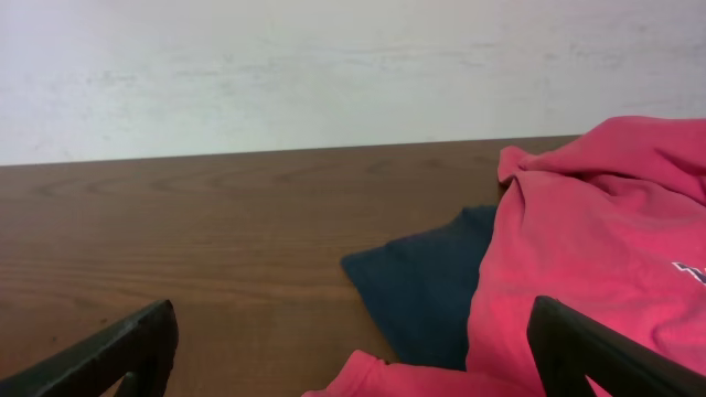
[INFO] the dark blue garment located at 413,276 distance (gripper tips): 24.9cm
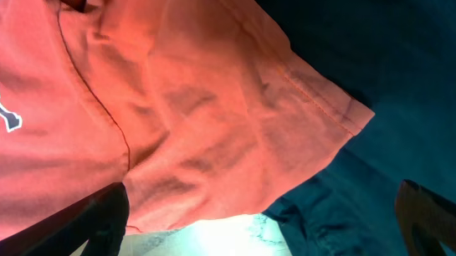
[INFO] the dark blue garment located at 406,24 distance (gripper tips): 16.4cm
